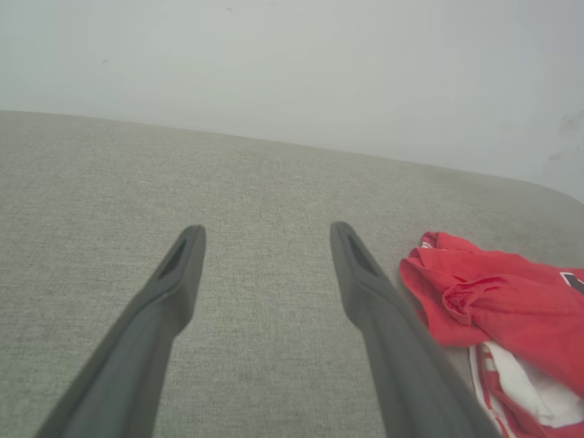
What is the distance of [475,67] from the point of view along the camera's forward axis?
64.7 cm

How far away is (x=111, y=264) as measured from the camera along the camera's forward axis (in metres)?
0.219

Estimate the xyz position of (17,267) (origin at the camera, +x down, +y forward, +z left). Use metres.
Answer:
(0.033, 0.200, 0.182)

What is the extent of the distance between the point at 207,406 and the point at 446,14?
71.9 cm

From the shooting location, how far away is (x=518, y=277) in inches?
8.74

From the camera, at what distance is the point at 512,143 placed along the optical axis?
0.770m

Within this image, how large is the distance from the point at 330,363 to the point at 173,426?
0.097m

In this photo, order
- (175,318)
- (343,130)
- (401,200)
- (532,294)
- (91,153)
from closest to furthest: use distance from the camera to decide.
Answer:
(175,318)
(532,294)
(91,153)
(401,200)
(343,130)

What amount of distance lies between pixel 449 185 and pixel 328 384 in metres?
0.382

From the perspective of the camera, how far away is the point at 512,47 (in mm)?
633

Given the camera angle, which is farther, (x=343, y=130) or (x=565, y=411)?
(x=343, y=130)

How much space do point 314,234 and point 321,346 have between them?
109 millimetres

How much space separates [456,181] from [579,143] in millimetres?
592

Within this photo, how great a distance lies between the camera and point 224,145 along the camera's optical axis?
427 millimetres

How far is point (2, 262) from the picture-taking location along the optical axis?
199 mm

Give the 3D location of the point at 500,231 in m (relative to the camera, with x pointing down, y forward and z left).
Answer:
(0.015, 0.383, -0.250)

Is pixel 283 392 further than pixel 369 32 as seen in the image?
No

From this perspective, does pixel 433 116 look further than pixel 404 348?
Yes

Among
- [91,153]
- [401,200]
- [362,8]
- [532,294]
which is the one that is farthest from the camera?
[362,8]

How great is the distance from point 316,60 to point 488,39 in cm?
35.2

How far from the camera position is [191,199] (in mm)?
297

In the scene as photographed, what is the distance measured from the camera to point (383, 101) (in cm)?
65.8

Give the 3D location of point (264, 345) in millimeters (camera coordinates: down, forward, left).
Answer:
(80, 202, 17)
